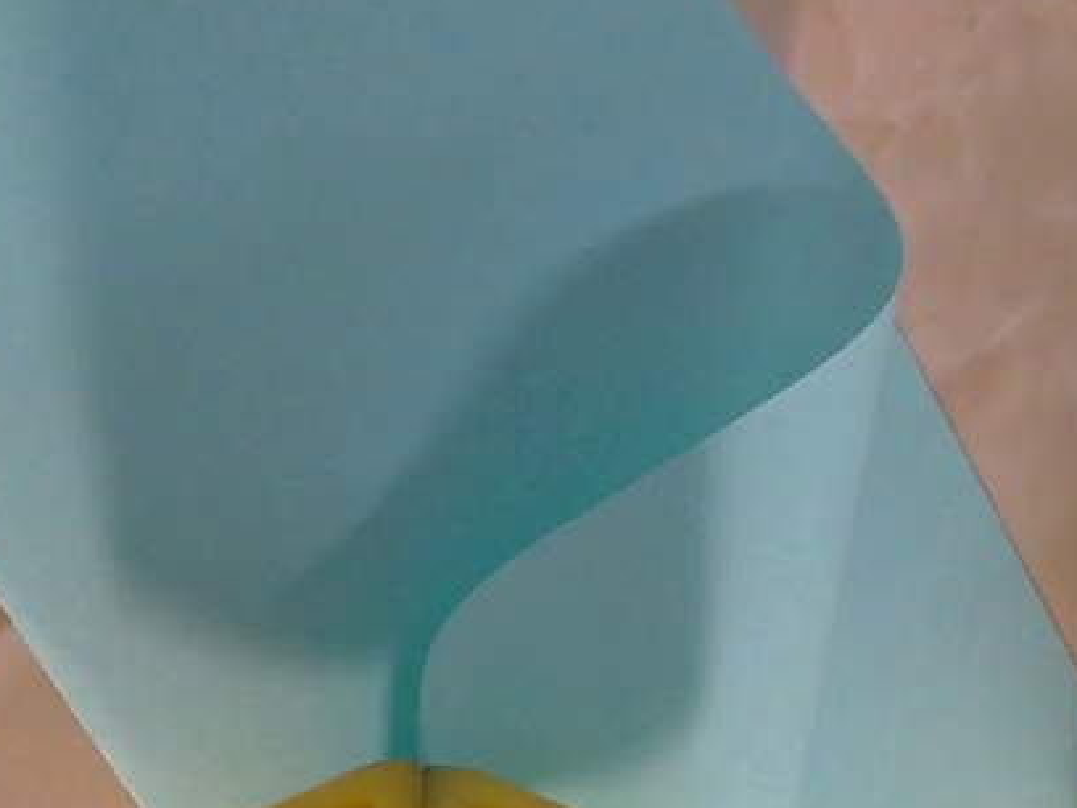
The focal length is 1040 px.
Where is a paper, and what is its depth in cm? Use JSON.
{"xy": [304, 209], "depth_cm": 10.2}
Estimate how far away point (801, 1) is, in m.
0.118
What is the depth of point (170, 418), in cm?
9.9
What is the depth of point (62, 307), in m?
0.096
